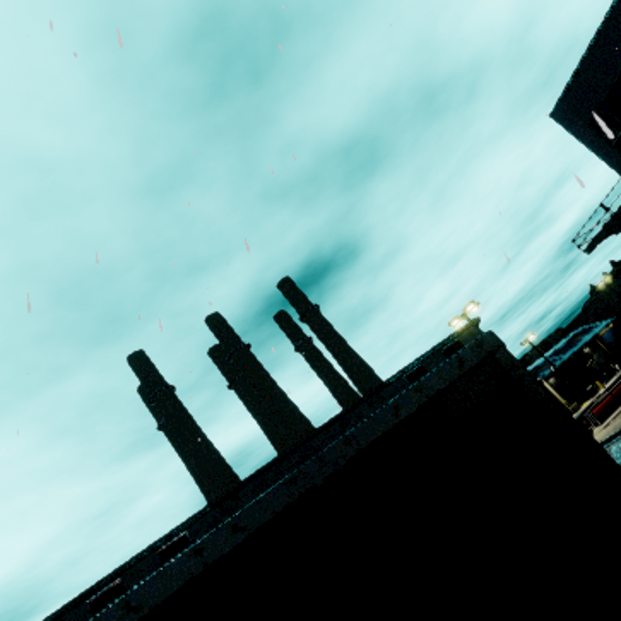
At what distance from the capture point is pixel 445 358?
303 centimetres

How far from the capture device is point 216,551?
2.37 m

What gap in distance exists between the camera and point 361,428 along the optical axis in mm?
2710

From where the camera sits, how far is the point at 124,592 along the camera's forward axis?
2.31m

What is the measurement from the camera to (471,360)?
2.97m

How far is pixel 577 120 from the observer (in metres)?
29.7

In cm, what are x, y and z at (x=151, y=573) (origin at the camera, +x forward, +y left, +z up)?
(235, 65, -111)

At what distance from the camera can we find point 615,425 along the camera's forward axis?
82.3 ft

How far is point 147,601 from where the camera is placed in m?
2.25

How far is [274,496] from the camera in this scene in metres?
2.50
